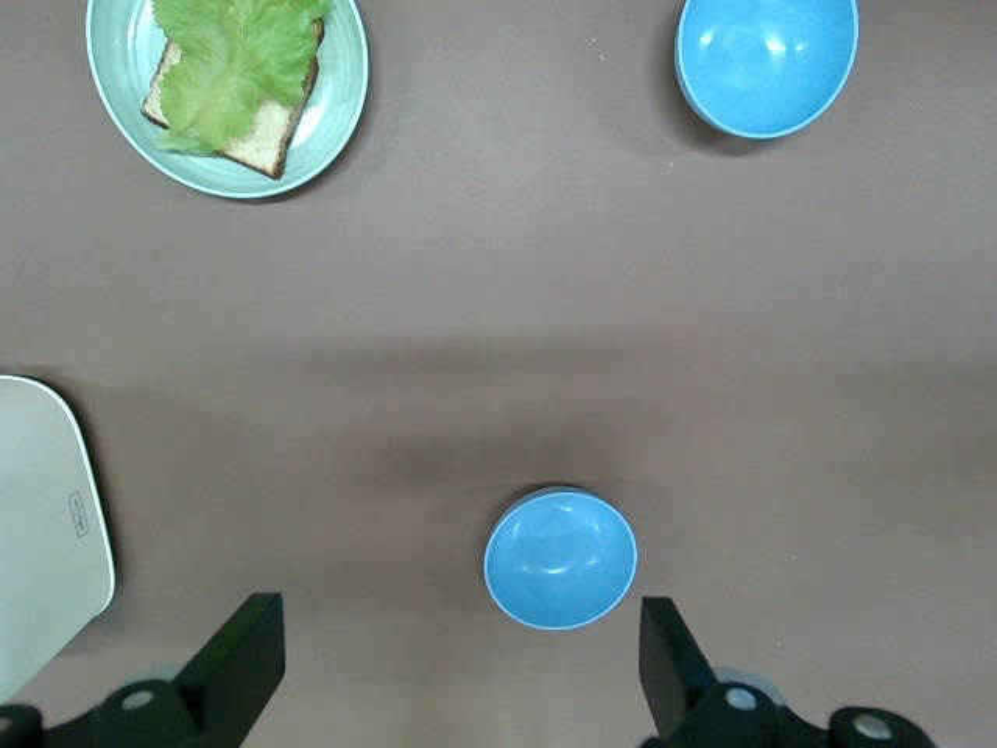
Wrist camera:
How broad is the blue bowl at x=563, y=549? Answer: 5.1 inches
